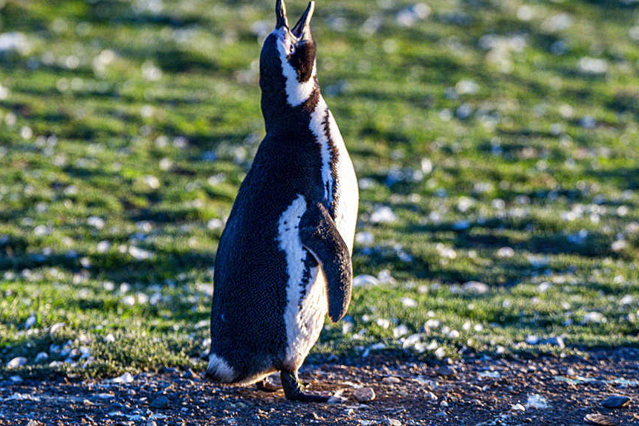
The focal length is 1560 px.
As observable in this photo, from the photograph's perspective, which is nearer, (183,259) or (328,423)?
(328,423)

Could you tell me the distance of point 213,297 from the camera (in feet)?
40.2

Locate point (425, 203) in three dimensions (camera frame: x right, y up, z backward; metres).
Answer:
(1.67, 0.15, -24.61)

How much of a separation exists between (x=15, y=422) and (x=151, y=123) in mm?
19646

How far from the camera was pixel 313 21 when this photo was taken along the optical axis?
44.2 metres

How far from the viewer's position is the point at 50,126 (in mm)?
29345

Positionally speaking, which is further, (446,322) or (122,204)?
(122,204)

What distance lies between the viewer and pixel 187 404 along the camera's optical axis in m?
12.0

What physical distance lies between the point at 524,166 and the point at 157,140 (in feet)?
22.5

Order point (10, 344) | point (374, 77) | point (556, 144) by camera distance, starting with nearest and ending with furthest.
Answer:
point (10, 344) < point (556, 144) < point (374, 77)

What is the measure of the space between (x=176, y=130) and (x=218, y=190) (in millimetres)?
5725

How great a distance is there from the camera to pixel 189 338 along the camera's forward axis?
47.6 feet

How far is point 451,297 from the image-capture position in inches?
689

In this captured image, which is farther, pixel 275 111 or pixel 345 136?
pixel 345 136

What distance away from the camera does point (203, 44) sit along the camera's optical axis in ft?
129

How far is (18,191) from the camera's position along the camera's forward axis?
2335cm

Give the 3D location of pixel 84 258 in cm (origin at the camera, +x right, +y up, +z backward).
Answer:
(-296, -57, -1968)

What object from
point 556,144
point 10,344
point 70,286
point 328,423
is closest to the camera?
point 328,423

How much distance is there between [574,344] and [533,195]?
11.1 m

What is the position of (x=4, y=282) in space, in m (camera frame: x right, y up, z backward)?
(-3.55, -0.79, -17.58)

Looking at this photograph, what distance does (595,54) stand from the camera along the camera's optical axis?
41.4 meters

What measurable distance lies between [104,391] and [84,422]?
1.25 m

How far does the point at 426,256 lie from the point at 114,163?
8030 millimetres
